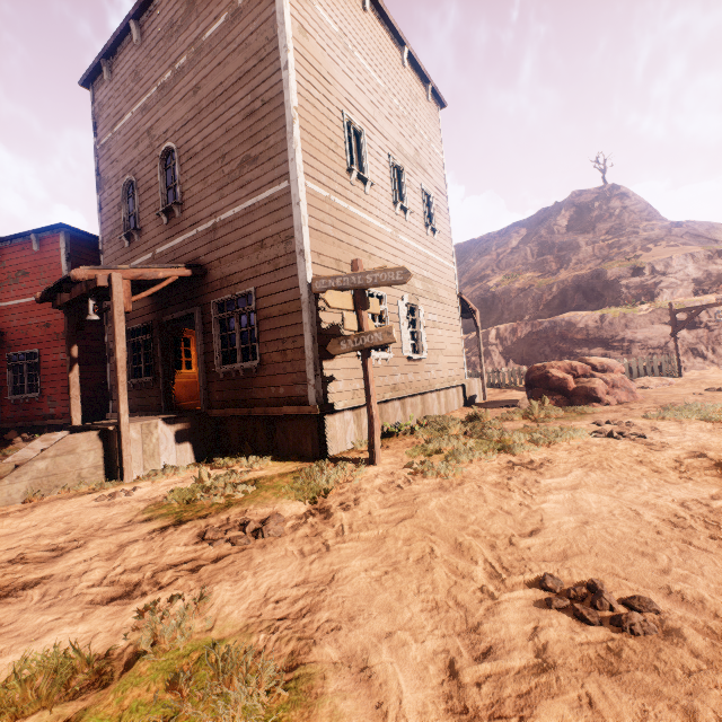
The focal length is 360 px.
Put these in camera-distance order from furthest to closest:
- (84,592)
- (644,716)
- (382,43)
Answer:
(382,43)
(84,592)
(644,716)

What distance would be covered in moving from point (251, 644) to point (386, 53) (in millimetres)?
12887

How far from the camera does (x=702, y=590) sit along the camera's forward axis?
2287 millimetres

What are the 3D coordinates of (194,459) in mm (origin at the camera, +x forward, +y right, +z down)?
(7402, -3412, 2024)

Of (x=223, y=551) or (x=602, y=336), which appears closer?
(x=223, y=551)

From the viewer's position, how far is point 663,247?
2619cm

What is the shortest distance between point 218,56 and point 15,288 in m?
10.4

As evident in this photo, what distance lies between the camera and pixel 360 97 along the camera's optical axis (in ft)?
27.8

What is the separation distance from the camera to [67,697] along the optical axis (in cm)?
187

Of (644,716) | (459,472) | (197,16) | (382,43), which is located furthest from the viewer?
(382,43)

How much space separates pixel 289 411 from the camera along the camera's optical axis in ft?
21.0

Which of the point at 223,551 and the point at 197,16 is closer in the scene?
the point at 223,551

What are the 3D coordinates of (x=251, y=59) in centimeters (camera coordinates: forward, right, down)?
(700, -213, -585)

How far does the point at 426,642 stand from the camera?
2029mm

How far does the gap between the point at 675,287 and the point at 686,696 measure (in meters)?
25.3

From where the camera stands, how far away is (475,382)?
13617 millimetres

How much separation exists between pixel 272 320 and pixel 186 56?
22.0ft

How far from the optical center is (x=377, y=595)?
2521mm

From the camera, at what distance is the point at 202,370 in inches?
312

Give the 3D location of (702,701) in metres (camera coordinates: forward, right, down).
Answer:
(1.56, 1.47, 1.47)

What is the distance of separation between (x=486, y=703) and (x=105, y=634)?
2.32m

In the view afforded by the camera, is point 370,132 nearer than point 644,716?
No

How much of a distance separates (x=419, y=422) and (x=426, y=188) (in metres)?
7.31
